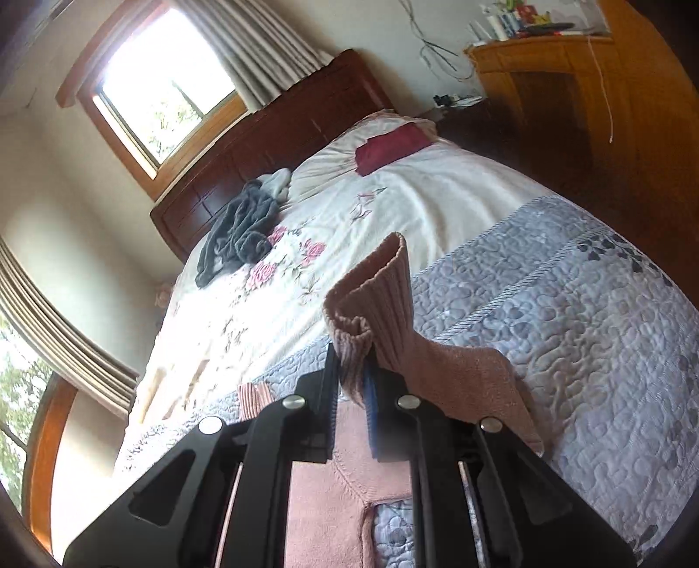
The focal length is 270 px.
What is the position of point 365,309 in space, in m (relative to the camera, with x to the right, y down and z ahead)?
(0.007, 0.012, 0.131)

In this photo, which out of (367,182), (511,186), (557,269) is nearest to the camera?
(557,269)

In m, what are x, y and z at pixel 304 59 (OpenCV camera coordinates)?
(-0.266, -1.298, 1.106)

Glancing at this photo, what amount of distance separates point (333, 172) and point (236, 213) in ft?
1.71

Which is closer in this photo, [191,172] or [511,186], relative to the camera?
[511,186]

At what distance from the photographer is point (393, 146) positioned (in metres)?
0.95

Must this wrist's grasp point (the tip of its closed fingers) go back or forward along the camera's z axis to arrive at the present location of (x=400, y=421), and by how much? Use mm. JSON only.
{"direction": "back", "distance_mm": 57}

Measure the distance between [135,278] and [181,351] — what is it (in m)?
1.48

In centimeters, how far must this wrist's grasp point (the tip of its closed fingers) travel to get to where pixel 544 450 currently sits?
22.7

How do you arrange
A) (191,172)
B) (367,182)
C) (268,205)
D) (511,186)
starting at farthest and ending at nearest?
(191,172), (268,205), (367,182), (511,186)

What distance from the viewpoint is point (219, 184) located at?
4.906 ft

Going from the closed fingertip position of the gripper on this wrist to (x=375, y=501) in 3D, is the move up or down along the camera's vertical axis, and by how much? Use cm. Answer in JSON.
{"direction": "down", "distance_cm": 21.6}

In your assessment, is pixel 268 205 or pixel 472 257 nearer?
pixel 472 257

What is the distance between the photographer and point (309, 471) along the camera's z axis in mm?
324

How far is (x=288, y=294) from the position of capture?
2.389 feet

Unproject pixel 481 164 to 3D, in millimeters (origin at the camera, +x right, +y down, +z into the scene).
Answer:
(341, -319, 590)

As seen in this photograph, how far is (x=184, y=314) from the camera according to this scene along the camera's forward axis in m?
1.12

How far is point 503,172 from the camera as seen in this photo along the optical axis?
0.52 metres

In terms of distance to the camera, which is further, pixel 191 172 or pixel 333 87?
pixel 191 172

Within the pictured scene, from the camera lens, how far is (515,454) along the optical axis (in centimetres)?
5.1

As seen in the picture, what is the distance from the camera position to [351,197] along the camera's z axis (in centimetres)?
88.2

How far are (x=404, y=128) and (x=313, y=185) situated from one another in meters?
0.49

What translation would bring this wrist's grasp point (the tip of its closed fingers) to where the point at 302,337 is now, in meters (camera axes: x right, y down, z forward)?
(-0.108, 0.076, 0.441)

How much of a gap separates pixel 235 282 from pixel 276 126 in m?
0.98

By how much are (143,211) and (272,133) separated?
1.22 metres

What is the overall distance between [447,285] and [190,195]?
1.78 metres

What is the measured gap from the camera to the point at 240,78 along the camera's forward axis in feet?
3.62
